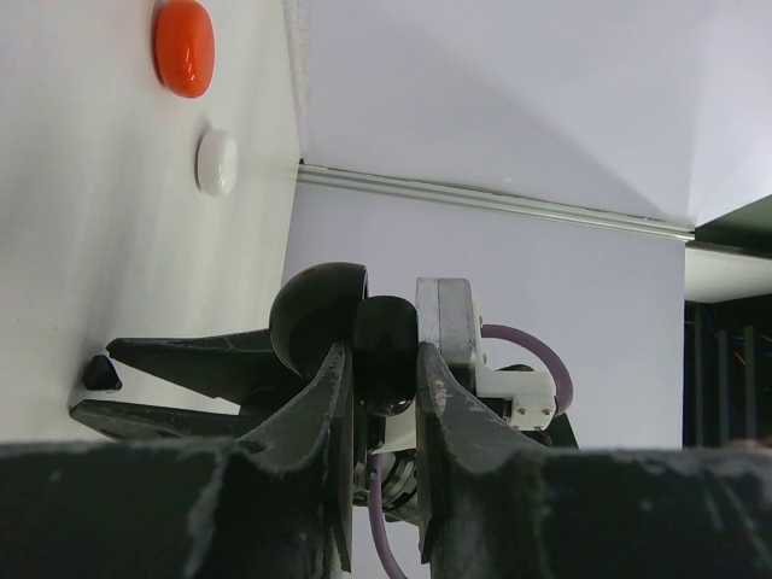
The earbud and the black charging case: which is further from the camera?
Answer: The earbud
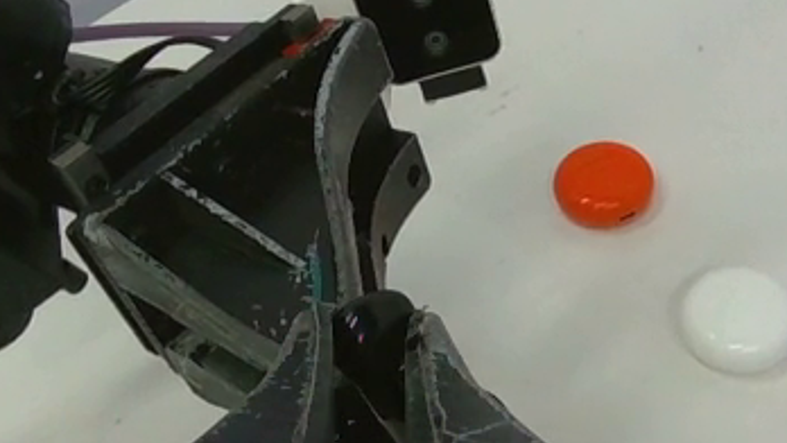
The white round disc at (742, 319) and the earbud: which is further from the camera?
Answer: The white round disc
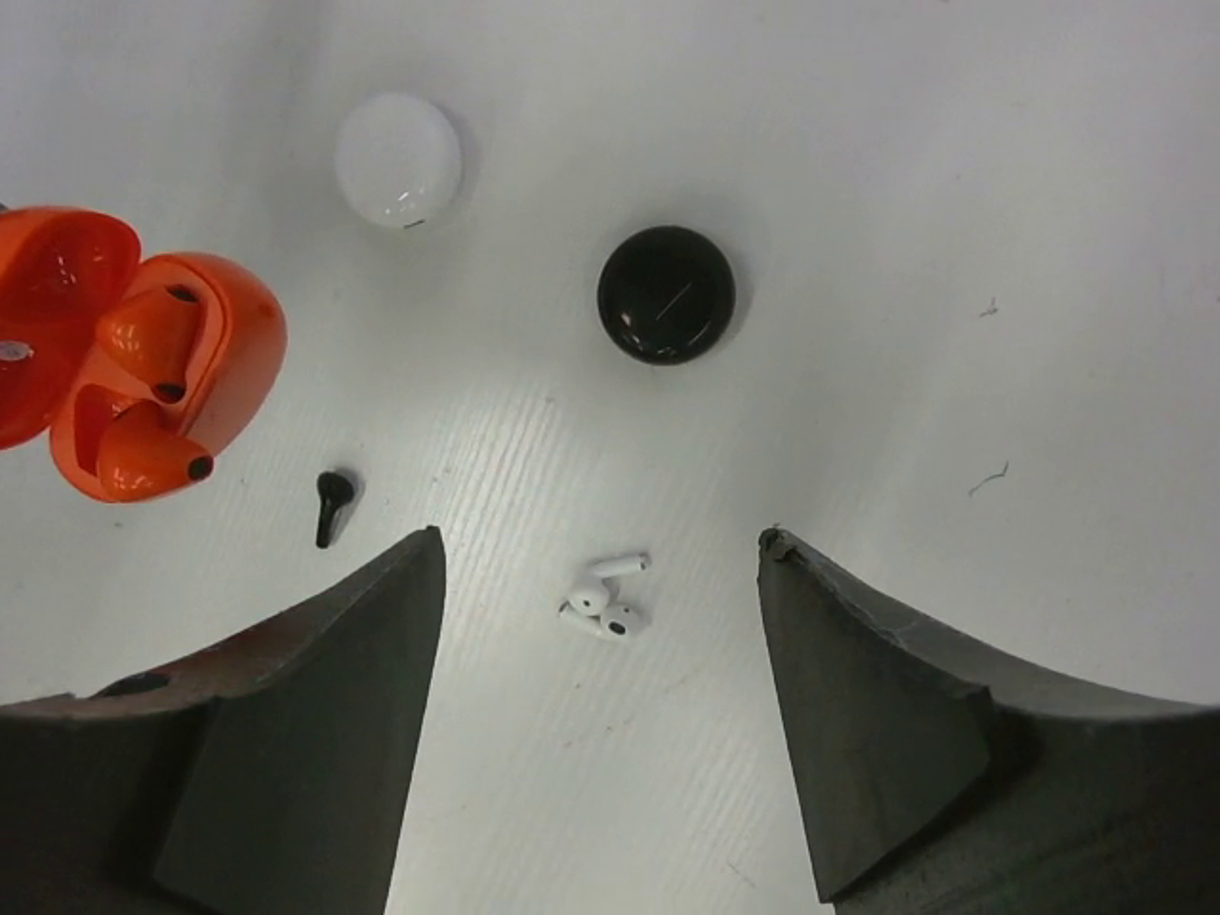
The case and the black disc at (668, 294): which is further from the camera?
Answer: The black disc
